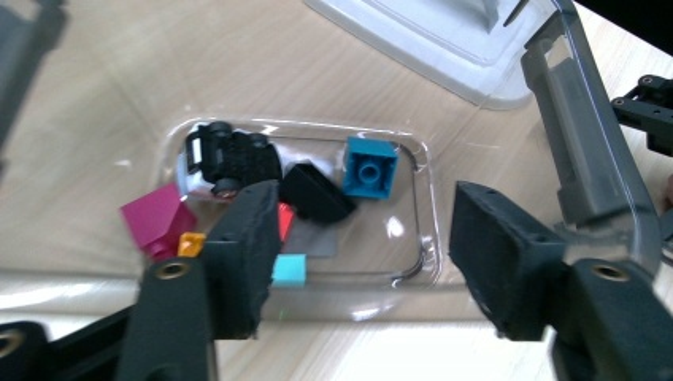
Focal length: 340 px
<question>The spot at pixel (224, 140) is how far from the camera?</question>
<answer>19.8 cm.</answer>
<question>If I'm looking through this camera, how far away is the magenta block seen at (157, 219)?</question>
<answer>18.9 cm.</answer>
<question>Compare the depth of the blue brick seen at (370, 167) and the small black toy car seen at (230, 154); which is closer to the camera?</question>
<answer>The small black toy car.</answer>
